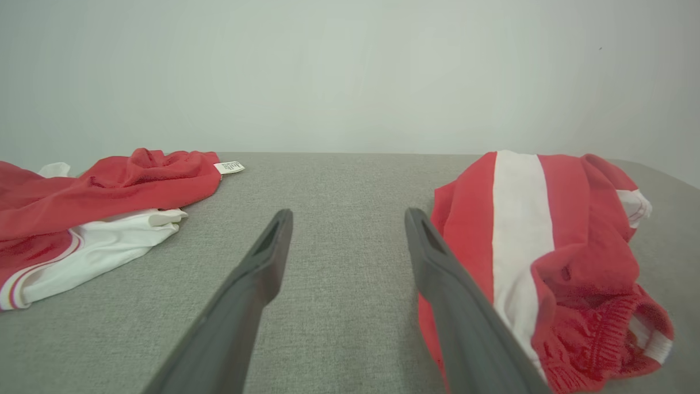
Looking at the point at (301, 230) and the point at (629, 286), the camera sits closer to the point at (629, 286).
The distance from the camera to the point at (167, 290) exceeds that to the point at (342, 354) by 3 cm.
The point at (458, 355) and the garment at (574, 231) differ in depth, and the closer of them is the point at (458, 355).
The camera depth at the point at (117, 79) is 53 cm.
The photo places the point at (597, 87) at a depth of 65 cm.
